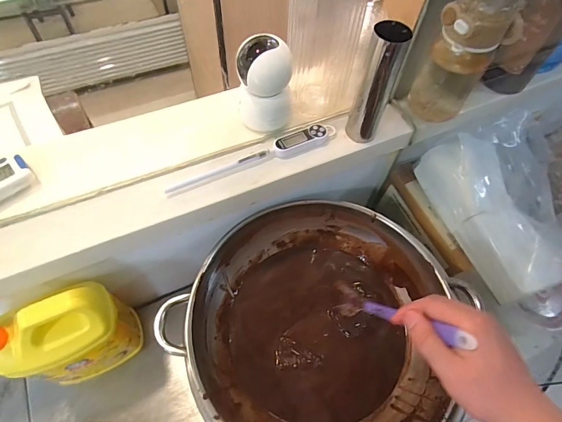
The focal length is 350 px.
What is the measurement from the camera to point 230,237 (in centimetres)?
53.5

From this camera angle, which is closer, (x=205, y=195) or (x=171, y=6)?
(x=205, y=195)

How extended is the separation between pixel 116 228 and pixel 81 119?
1.185 metres

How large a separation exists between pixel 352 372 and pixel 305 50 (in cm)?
44.6

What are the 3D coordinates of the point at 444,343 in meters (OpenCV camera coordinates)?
(0.151, 0.122, 0.325)

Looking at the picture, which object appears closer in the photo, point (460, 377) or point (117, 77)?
point (460, 377)

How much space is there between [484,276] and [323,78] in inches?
14.94

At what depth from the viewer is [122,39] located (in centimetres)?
223.0

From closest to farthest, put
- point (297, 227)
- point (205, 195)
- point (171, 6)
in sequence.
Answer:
point (205, 195), point (297, 227), point (171, 6)

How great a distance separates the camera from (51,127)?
905 millimetres

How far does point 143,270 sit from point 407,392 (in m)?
0.425

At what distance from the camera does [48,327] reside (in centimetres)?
42.2

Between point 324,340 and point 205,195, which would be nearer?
point 205,195

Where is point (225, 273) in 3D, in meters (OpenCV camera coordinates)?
(-0.086, 0.095, 0.539)

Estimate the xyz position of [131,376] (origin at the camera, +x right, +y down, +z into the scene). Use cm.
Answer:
(-25.5, 28.1, 60.0)

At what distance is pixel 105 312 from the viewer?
0.461 metres

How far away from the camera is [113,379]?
594 millimetres

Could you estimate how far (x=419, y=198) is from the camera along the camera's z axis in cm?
60.2

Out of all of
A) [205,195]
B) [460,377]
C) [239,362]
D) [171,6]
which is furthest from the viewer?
[171,6]

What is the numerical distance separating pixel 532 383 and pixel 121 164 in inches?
25.55

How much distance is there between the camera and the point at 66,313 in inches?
16.83

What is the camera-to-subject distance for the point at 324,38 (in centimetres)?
41.2

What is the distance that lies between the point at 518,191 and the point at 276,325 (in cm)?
42.2
